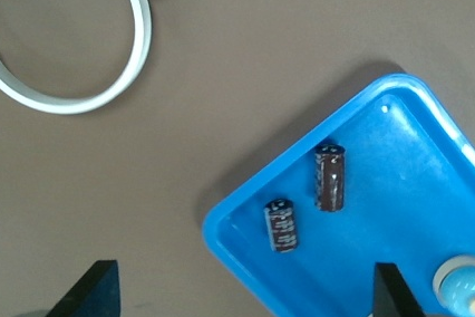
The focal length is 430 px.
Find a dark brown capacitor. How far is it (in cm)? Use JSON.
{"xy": [328, 155], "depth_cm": 40.8}
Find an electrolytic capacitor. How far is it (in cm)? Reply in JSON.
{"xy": [281, 209], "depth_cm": 42.6}
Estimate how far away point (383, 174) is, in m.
0.443
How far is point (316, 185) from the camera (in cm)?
42.6
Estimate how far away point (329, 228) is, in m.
0.459
